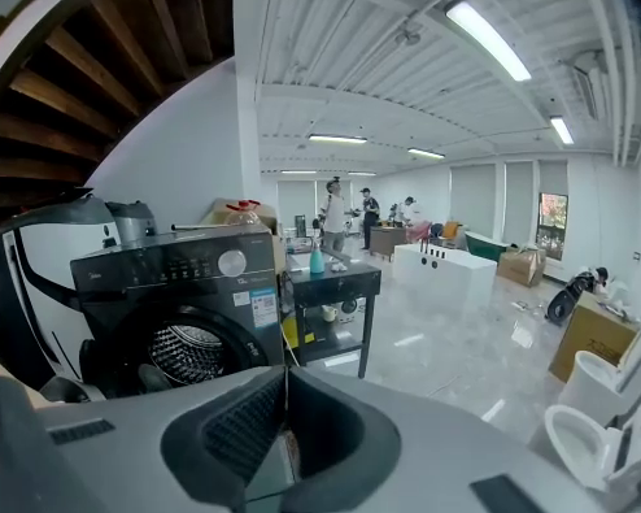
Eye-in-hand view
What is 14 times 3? 14 times 3 is 42.
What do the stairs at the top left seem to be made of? Brown wood
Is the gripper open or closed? I can't tell for sure whether the gripper is open or closed.
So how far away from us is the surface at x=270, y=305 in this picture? 0.48 metres
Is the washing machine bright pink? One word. Black
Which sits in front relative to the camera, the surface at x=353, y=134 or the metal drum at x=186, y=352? the metal drum at x=186, y=352
